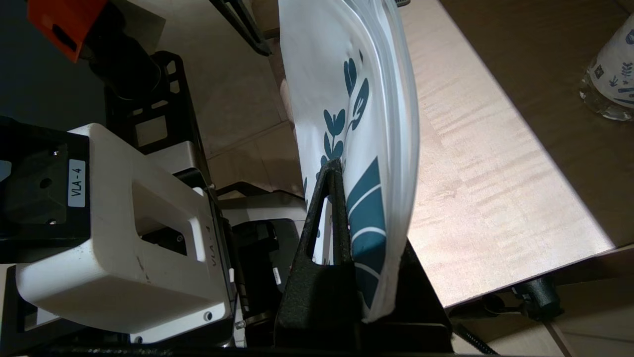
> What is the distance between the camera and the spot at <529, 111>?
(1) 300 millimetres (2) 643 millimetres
(1) 300 millimetres
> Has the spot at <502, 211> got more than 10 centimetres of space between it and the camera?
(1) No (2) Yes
(2) Yes
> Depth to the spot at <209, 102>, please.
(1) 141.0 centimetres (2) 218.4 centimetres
(1) 141.0 centimetres
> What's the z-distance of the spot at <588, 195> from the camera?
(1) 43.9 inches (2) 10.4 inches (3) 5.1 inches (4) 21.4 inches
(2) 10.4 inches
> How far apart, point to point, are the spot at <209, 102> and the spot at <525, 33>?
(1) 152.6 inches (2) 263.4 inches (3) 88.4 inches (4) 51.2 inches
(4) 51.2 inches
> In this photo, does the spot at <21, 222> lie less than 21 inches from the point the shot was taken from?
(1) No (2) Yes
(2) Yes
